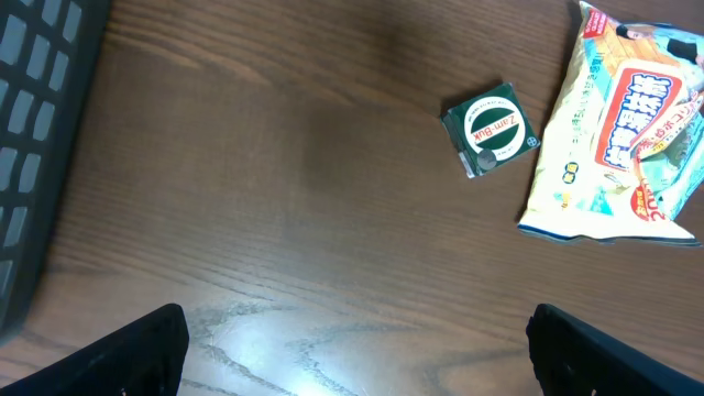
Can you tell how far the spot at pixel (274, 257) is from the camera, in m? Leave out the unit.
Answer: 0.300
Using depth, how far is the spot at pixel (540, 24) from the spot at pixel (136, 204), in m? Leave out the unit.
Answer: 0.402
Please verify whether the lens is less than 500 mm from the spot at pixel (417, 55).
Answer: Yes.
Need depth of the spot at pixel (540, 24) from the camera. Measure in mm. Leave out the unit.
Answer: 345
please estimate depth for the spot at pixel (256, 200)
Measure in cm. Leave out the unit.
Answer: 30.1
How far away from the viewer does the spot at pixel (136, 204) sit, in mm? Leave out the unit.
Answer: 288
